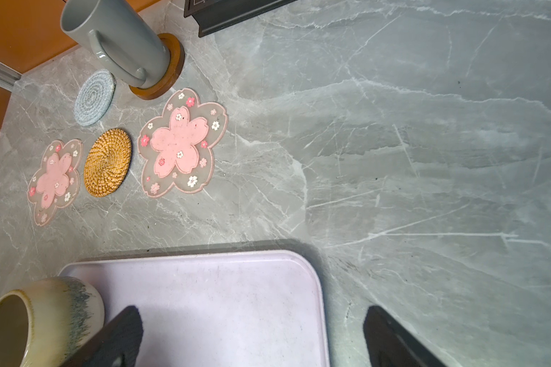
Prompt: 50 centimeters forward along the gripper axis — would that still leave it short of the tall grey mug at (100,21)?
Response: no

Prompt: 20 centimeters forward along the gripper axis — would that still leave it short of the beige mug at (45,319)?
Response: no

Prompt: To aim at the tall grey mug at (100,21), where should the TCP go, across and up or down in centimetres? Leave out the unit. Positive means left and up.
Response: [18.2, 11.8]

Prompt: Horizontal alignment with the beige mug at (45,319) requires moving which way, left or right?
Response: left

